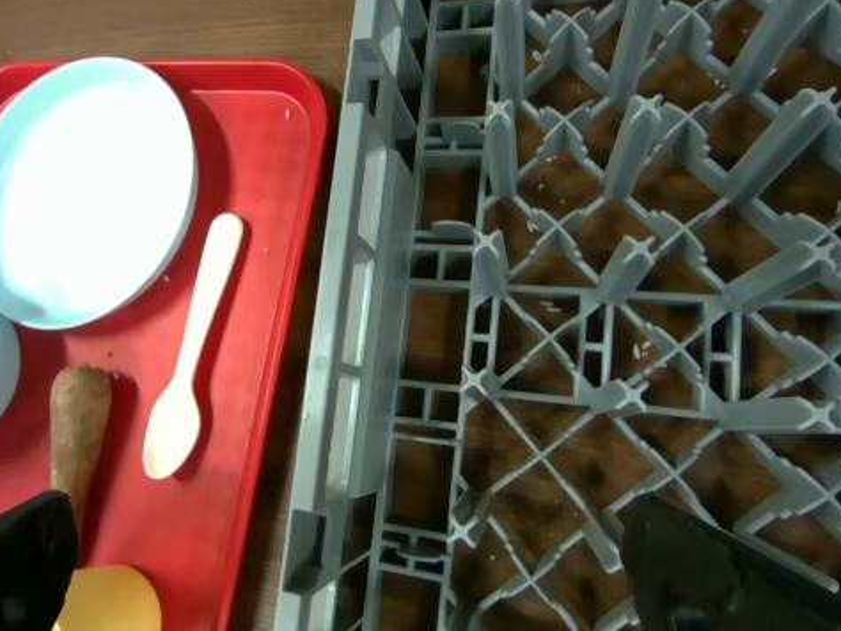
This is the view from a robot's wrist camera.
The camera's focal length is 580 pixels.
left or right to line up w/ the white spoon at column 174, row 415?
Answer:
left
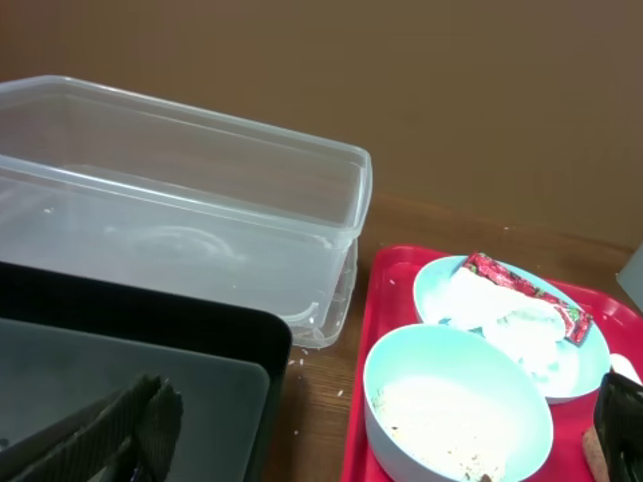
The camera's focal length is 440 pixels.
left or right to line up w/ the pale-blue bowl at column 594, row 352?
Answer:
right
